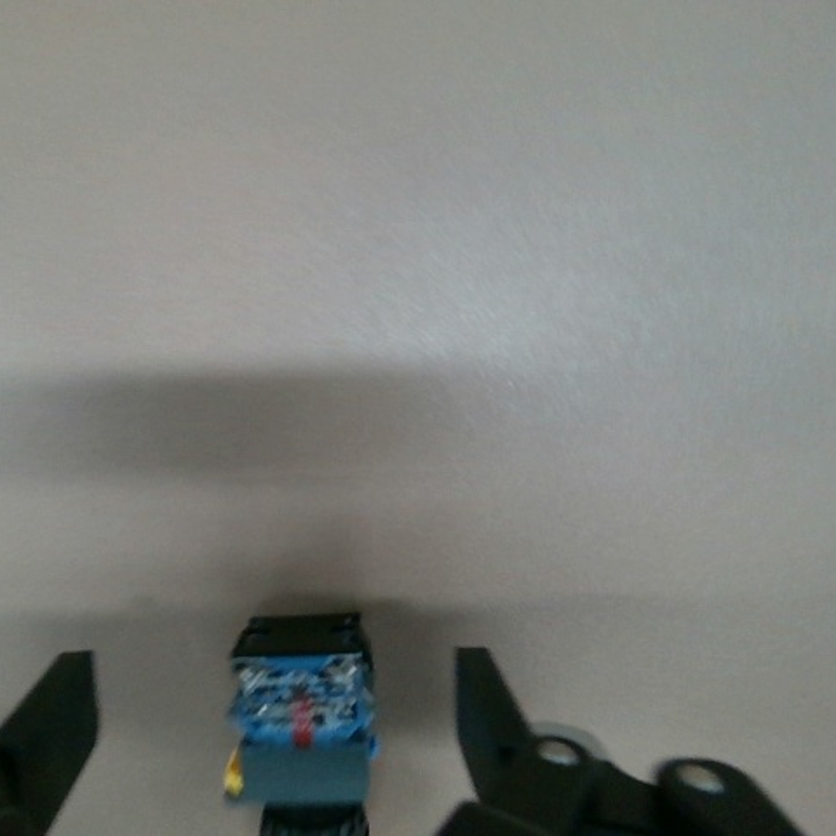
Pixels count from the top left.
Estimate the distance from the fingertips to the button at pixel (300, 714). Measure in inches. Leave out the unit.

0.5

